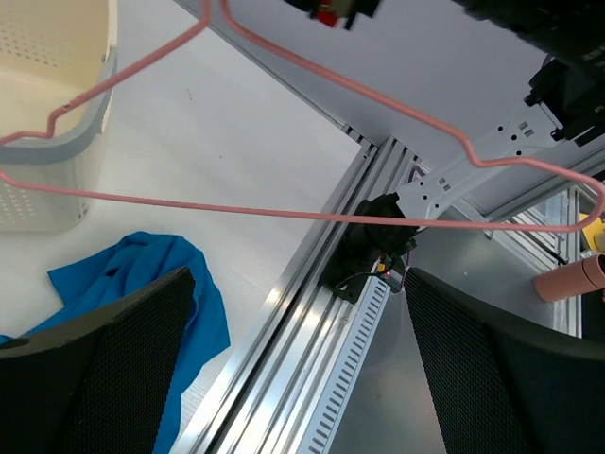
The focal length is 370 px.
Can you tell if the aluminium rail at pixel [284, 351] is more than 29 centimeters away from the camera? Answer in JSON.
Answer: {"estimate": true}
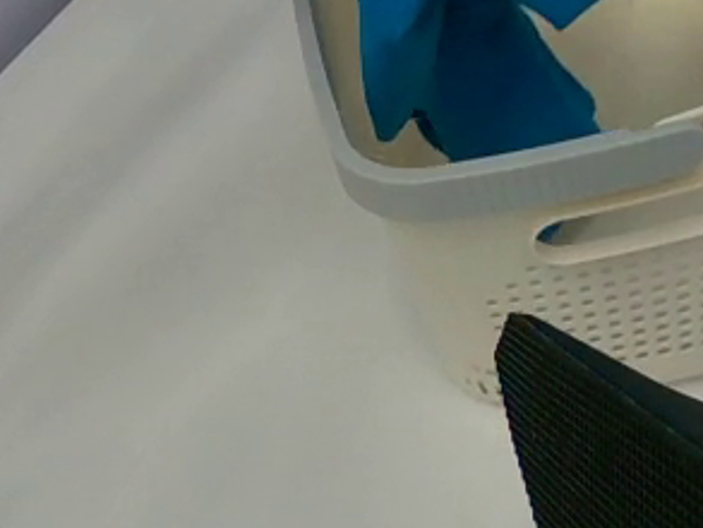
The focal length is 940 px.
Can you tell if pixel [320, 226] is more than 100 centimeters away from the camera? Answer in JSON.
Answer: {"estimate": false}
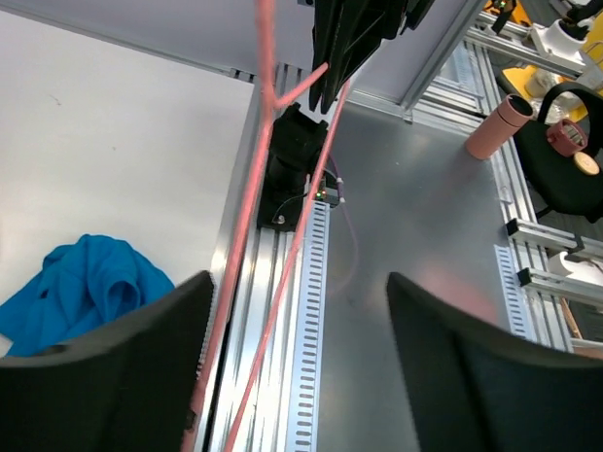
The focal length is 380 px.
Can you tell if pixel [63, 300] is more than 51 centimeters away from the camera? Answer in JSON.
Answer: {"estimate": false}
